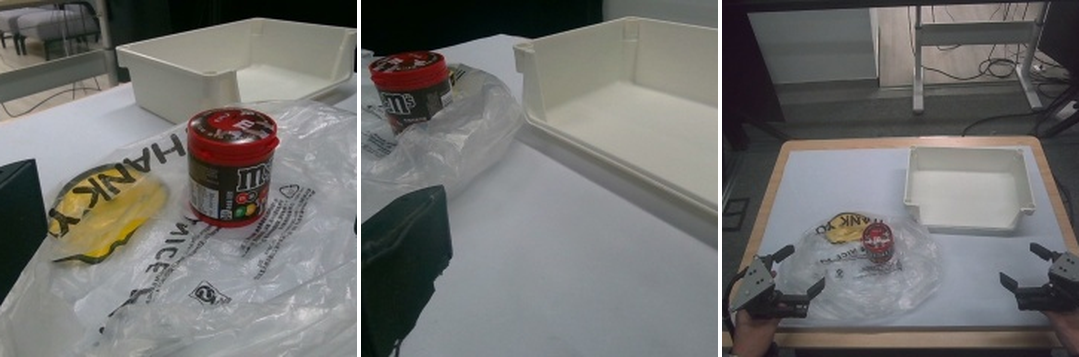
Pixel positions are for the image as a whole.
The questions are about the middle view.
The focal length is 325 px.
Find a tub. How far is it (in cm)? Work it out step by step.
Location: (410, 89)
Endpoints: (381, 98), (449, 70)
Size in pixels = √((449 - 381)² + (98 - 70)²) = 74 px
Real size ≈ 6.5 cm
Depth = focal length × real size / size in pixels = 325 × 6.5 / 74 = 28.5 cm
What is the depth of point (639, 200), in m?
0.248
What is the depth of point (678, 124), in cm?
34.4
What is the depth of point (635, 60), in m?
0.424
